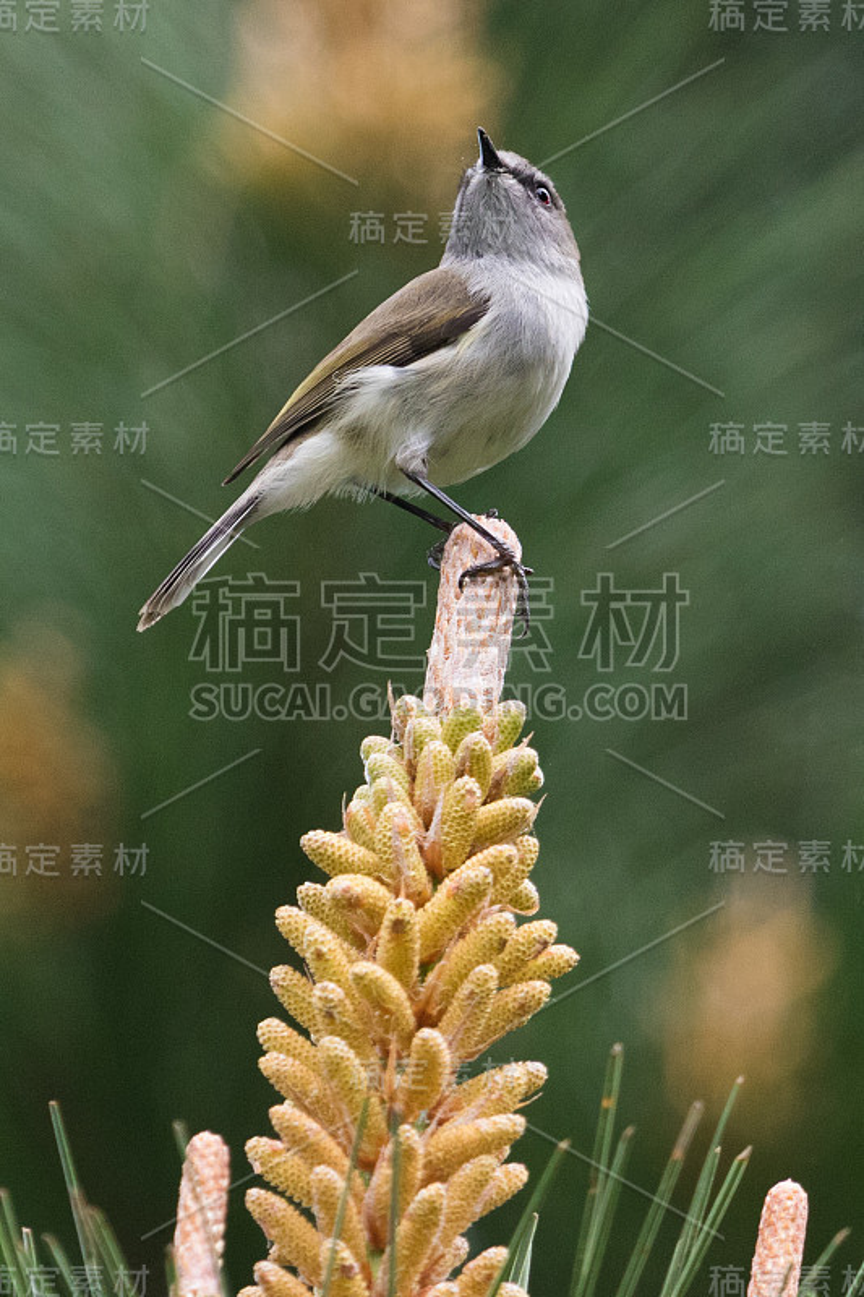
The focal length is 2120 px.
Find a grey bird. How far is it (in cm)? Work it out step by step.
Position in the image: (430, 373)
Endpoints: (143, 626), (566, 218)
Size in the image = √((566 - 143)² + (626 - 218)²) = 588 px
True size ≈ 9.8 cm
Depth = focal length · true size / size in the image = 2120 · 9.8 / 588 = 35.3 cm
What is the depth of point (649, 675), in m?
0.244
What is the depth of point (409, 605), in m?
0.246
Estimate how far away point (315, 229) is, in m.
0.248
